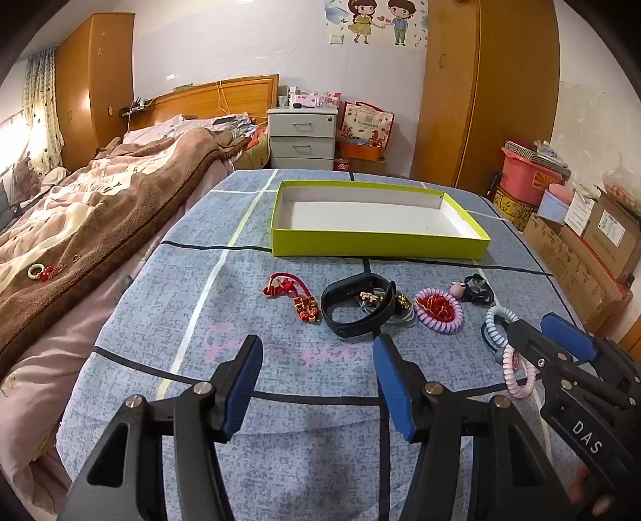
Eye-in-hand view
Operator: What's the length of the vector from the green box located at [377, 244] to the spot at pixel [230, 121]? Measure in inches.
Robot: 62 inches
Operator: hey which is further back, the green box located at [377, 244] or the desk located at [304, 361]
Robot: the green box
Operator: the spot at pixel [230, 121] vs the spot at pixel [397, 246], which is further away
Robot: the spot at pixel [230, 121]
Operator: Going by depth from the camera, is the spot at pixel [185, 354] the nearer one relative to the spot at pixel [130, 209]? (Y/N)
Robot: Y
